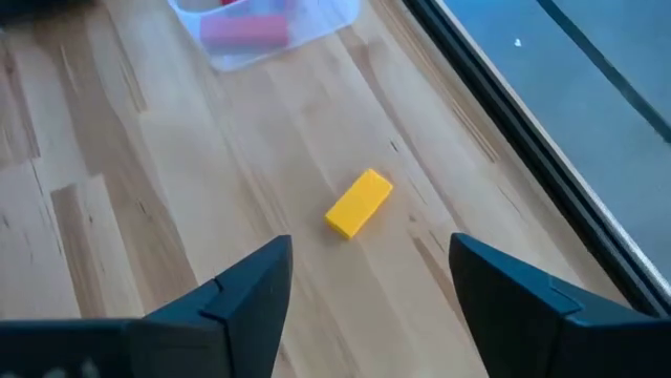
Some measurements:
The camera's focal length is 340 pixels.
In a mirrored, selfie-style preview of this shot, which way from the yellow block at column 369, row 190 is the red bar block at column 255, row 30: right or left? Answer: right
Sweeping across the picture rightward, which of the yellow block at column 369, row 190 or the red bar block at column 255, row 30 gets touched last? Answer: the yellow block
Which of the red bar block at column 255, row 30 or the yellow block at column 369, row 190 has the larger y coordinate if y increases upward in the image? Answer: the red bar block
